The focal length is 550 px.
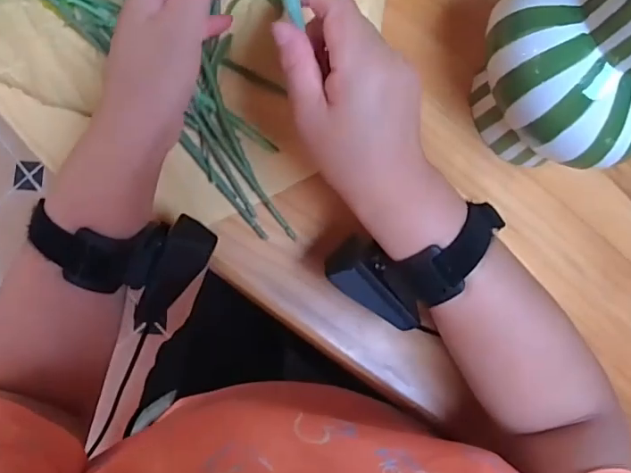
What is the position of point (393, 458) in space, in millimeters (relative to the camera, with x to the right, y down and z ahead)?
(44, 120, 277)

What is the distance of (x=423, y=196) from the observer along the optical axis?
11.39 inches

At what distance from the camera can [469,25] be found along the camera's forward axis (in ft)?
1.440

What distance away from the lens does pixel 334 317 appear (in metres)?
0.395

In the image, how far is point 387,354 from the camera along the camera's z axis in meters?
0.397

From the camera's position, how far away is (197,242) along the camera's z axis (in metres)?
0.324

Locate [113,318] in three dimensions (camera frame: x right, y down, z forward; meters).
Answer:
(-0.123, 0.054, 0.325)

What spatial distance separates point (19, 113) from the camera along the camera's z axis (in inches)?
12.94

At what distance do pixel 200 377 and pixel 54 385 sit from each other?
0.241m

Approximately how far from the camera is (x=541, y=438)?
305mm

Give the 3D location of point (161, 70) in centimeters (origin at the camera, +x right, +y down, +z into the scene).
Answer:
(-7.7, -8.3, 26.1)

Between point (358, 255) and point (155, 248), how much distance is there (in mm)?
120

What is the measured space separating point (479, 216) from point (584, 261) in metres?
0.200

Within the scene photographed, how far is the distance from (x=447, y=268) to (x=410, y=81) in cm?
10.2

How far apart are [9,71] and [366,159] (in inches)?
10.60

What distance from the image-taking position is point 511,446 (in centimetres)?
30.7

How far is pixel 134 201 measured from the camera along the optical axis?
293 millimetres
